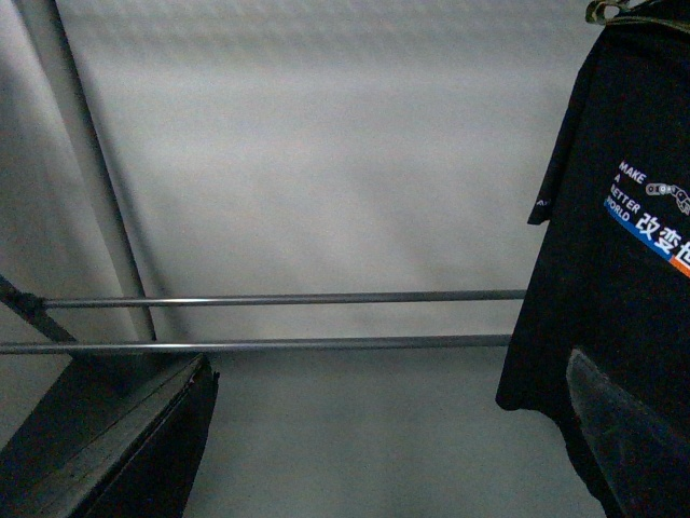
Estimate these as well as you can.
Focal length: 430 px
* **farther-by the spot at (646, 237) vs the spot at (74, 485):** 52.3 cm.
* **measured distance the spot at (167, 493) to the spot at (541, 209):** 76.1 cm.
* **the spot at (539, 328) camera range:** 79.3 cm.
